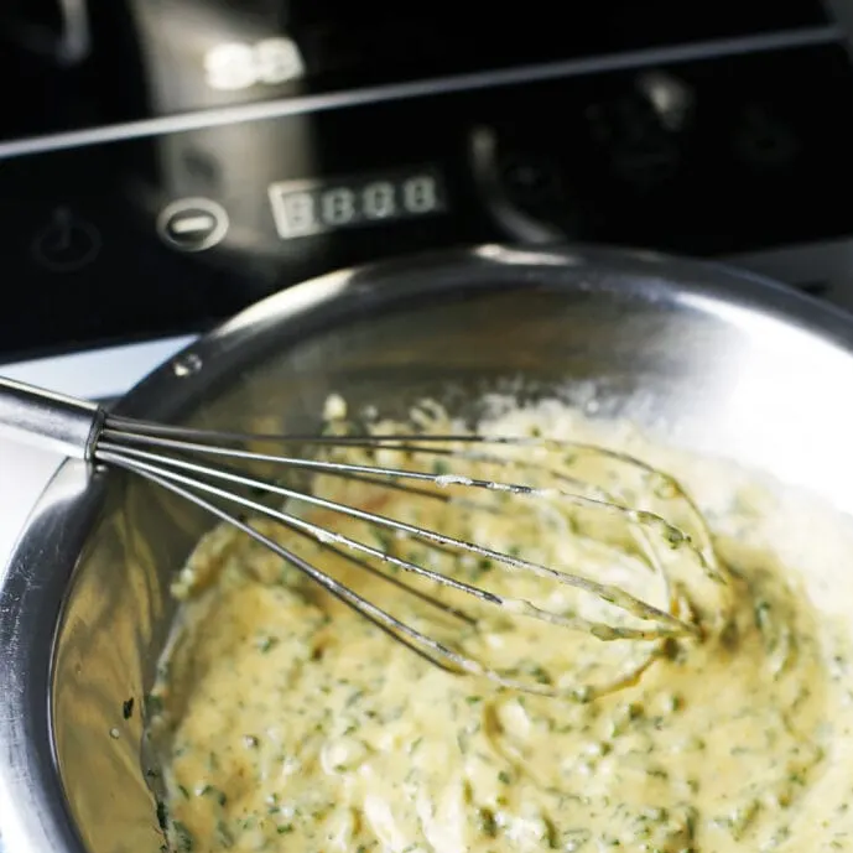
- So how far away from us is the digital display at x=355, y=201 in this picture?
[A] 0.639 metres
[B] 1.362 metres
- [A] 0.639 metres
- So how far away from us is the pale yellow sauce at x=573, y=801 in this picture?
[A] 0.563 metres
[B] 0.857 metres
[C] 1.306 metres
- [A] 0.563 metres
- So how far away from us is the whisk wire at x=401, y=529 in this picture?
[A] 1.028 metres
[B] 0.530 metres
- [B] 0.530 metres
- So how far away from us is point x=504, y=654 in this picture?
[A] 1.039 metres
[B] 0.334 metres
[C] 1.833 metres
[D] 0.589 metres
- [D] 0.589 metres
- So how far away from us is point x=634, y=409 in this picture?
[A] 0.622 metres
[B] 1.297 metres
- [A] 0.622 metres
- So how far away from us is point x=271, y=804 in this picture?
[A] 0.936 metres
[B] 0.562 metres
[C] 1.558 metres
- [B] 0.562 metres
